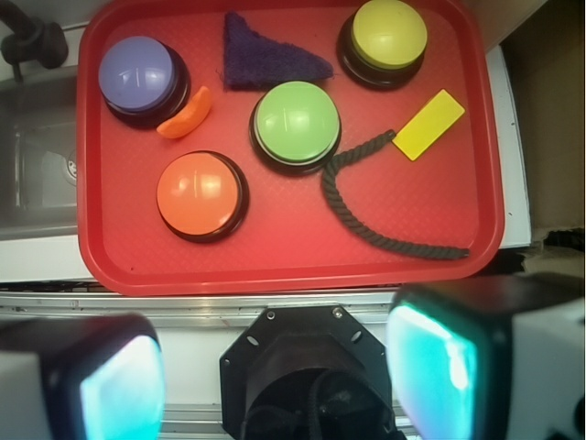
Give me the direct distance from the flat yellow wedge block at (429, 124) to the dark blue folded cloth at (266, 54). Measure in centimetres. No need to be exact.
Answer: Around 17 centimetres.
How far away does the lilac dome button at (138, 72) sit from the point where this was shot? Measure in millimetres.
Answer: It's roughly 263 millimetres from the lens.
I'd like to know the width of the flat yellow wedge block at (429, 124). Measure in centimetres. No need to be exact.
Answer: Close to 3 centimetres.
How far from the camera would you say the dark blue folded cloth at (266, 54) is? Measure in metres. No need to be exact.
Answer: Roughly 0.27 metres.
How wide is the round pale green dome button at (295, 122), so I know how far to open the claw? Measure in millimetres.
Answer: 81 millimetres
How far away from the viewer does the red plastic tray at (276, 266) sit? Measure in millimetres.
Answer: It's about 299 millimetres away.
